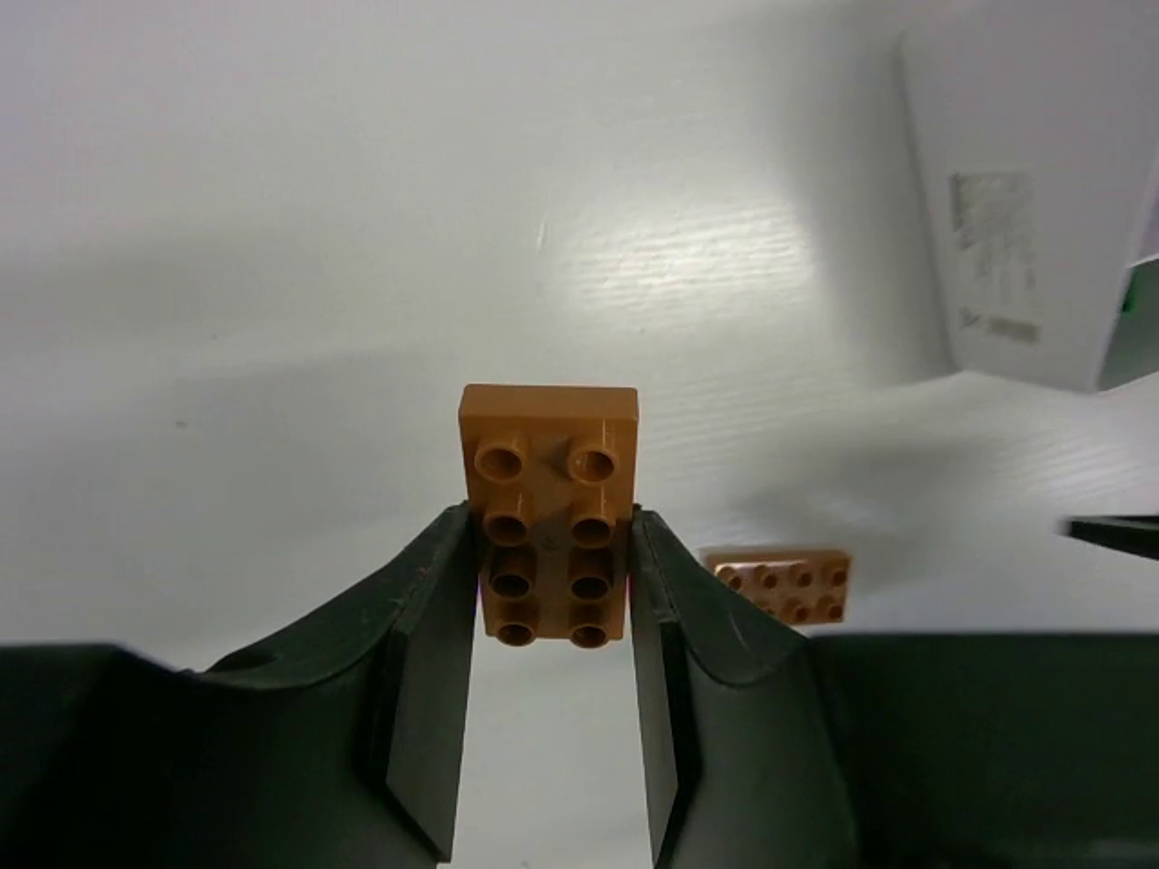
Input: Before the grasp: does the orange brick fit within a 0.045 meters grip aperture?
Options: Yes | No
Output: Yes
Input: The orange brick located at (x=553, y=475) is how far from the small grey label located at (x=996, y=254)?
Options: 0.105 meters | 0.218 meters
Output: 0.218 meters
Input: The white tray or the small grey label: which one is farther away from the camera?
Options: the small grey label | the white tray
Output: the small grey label
